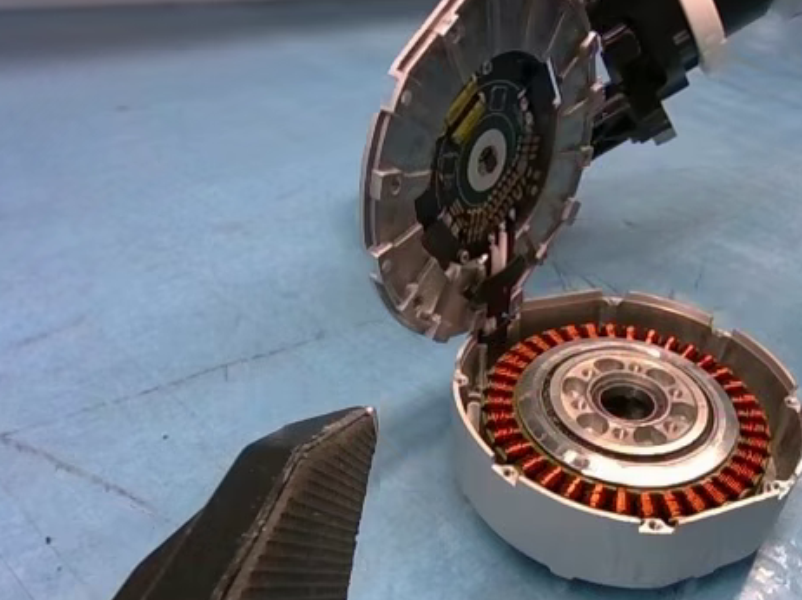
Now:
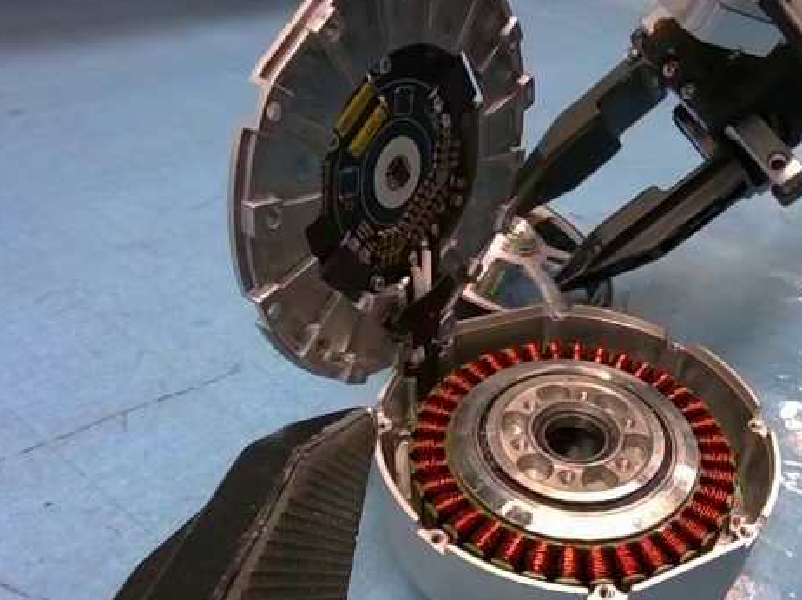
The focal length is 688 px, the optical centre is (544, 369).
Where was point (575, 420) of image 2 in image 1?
[627, 389]
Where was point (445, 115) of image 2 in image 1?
[528, 113]
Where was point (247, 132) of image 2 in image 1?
[383, 113]
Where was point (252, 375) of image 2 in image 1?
[335, 341]
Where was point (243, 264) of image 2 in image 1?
[367, 223]
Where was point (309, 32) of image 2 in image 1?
[437, 34]
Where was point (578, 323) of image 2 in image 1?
[631, 308]
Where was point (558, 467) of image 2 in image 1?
[612, 425]
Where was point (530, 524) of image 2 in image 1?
[587, 469]
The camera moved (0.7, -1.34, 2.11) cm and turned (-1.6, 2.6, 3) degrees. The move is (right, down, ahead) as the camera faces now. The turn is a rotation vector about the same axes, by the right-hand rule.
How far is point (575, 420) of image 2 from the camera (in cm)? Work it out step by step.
Same point in image 1: (627, 389)
Lens distortion: small
Corrected for the turn = (627, 389) rotated by (1.6, -2.6, -3) degrees = (596, 366)
Parallax in y = 366 - 420 = -54 px
Pixels from centre = 366 - 369 = -3 px
Depth = (focal length * move down - pixels from centre * move ahead) / parallax = (688 * (-1.34) - (-3) * 2.11) / (-54) = (-921.92 - (-6.33)) / (-54) = -915.59 / (-54) = 17.0 cm
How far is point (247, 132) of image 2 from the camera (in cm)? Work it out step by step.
Same point in image 1: (383, 113)
Lens distortion: small
Corrected for the turn = (383, 113) rotated by (1.6, -2.6, -3) degrees = (334, 97)
Parallax in x = 334 - 247 = 87 px
Pixels from centre = 334 - 544 = -210 px
Depth = (focal length * move right - pixels from centre * move ahead) / parallax = (688 * 0.7 - (-210) * 2.11) / 87 = (481.6 - (-443.1)) / 87 = 924.7 / 87 = 10.6 cm
